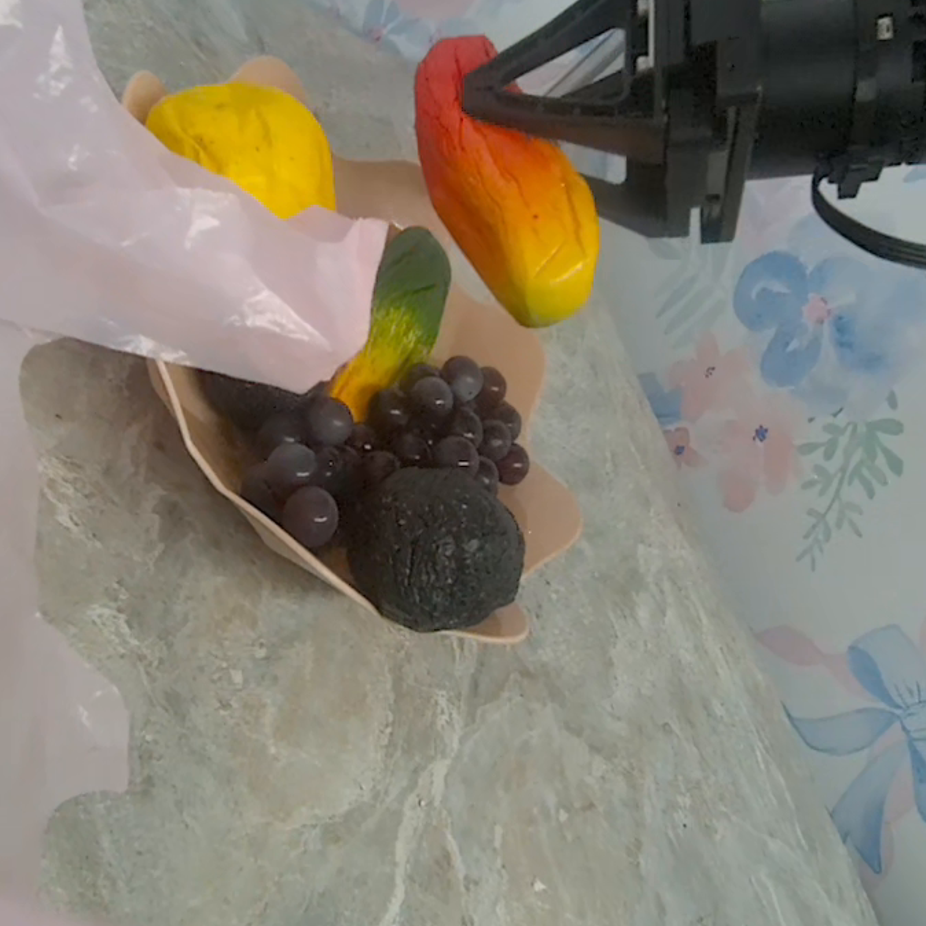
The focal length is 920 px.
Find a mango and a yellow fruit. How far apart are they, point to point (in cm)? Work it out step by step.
Mango: at (504, 190), depth ≈ 35.3 cm
Yellow fruit: at (247, 132), depth ≈ 31.6 cm
Difference in the image plane ≈ 9.3 cm
Depth difference = 35.3 − 31.6 = 3.7 cm
Distance = √(difference in the image plane² + depth difference²) = √(9.3² + 3.7²) = 10.0 cm
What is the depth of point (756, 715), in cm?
66.6
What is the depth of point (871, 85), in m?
0.308
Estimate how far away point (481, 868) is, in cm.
39.1
